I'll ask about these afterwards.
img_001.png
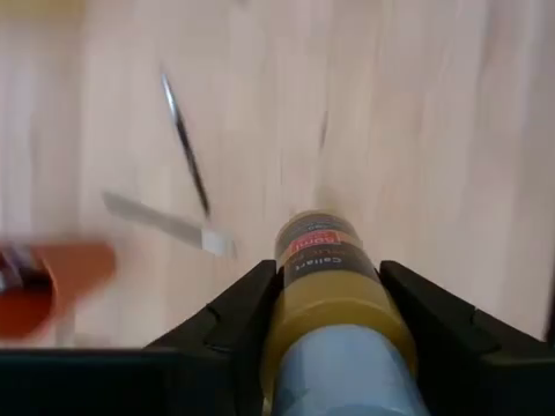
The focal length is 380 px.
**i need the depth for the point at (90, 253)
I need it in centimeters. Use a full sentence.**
The point at (90, 253) has a depth from the camera of 34.1 cm.

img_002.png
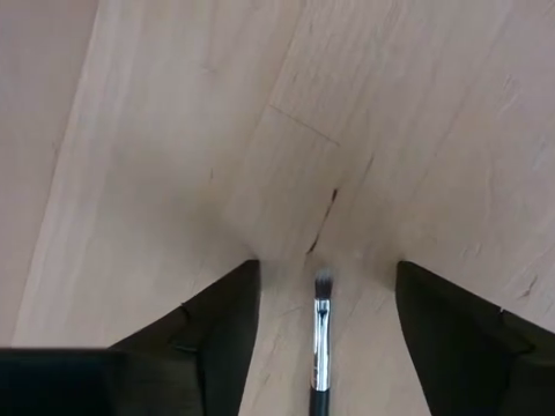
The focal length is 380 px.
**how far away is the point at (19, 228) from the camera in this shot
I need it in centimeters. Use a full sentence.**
In this image, the depth of the point at (19, 228) is roughly 10.2 cm.

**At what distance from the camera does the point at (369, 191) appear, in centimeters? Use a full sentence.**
The image puts the point at (369, 191) at a depth of 9.3 cm.

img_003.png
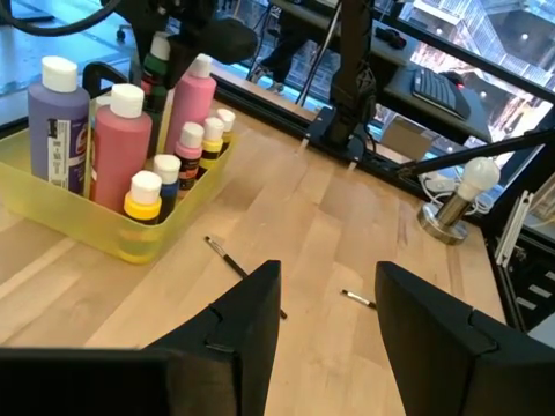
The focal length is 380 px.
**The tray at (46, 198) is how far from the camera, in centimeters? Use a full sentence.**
The distance between the camera and the tray at (46, 198) comes out to 36.8 cm.

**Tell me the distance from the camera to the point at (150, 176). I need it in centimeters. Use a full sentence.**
The point at (150, 176) has a depth from the camera of 36.2 cm.

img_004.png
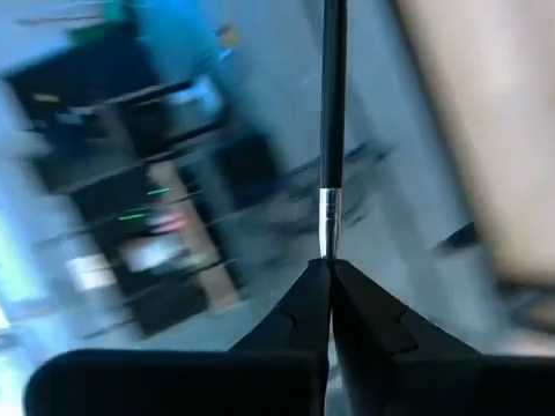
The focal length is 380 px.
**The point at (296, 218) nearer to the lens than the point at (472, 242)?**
no

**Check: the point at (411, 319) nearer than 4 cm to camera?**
no

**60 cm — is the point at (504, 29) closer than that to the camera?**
yes

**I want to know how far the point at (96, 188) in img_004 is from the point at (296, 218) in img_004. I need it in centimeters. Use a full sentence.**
Taking depth into account, the point at (96, 188) in img_004 and the point at (296, 218) in img_004 are 197.7 cm apart.

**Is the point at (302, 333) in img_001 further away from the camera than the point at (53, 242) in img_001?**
no

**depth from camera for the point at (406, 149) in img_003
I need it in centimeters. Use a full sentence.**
The distance between the camera and the point at (406, 149) in img_003 comes out to 280.6 cm.

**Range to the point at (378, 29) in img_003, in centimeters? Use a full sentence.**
Along the camera's viewing axis, the point at (378, 29) in img_003 is 124.8 cm out.

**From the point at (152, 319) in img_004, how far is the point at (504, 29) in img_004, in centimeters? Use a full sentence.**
The distance from the point at (152, 319) in img_004 to the point at (504, 29) in img_004 is 335.3 cm.

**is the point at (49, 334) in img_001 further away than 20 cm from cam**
yes

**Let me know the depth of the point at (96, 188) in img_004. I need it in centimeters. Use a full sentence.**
The camera is separated from the point at (96, 188) in img_004 by 319.0 cm.

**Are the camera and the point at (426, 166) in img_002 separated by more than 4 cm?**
yes

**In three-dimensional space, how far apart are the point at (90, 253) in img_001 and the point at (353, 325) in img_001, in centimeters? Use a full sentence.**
The estimated distance from the point at (353, 325) in img_001 to the point at (90, 253) in img_001 is 32.5 cm.

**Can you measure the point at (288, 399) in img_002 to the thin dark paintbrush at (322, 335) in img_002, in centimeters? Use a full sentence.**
As the crow flies, the point at (288, 399) in img_002 to the thin dark paintbrush at (322, 335) in img_002 is 2.5 cm.

